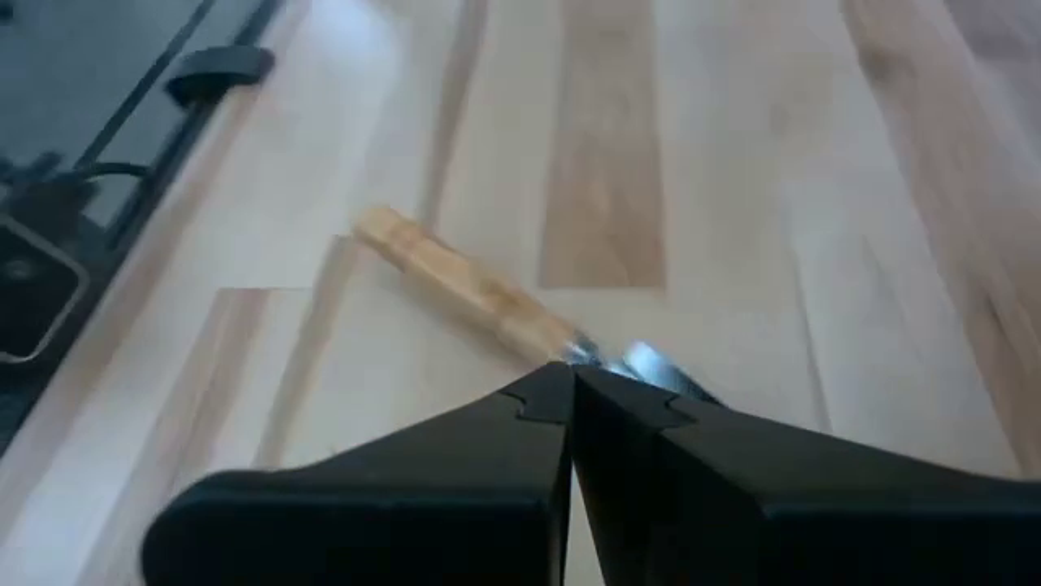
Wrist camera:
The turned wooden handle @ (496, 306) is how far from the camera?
16.9 cm
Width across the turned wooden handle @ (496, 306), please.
1.5 cm
